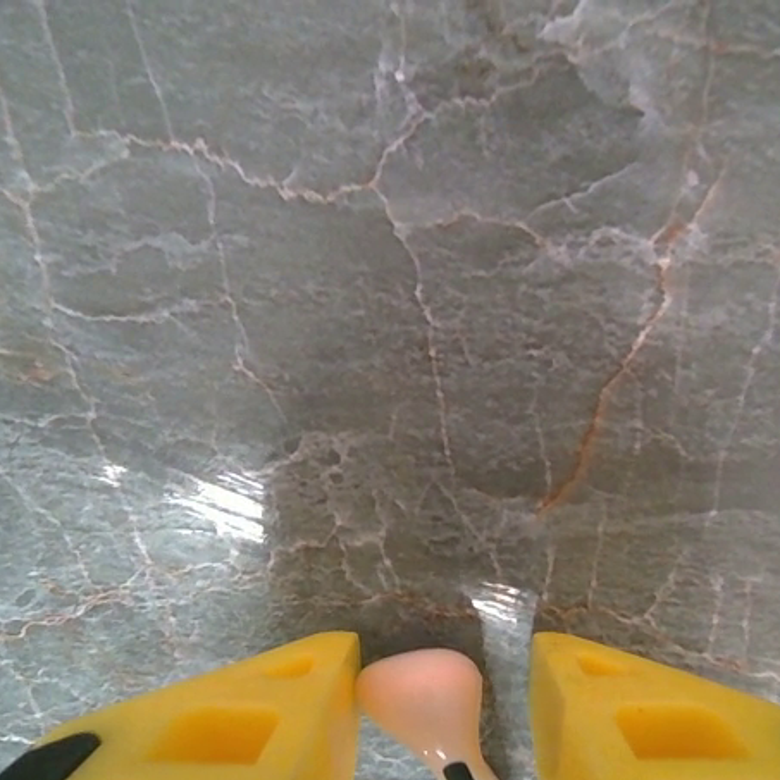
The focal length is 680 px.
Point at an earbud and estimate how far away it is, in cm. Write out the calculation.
Location: (424, 696)
Edges: (420, 757), (481, 694)
Size in pixels = √((481 − 420)² + (757 − 694)²) = 88 px
True size ≈ 1.1 cm
Distance = focal length × true size / size in pixels = 680 × 1.1 / 88 = 8.5 cm
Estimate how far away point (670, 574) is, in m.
0.086
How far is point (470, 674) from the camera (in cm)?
9.0
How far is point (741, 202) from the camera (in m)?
0.070
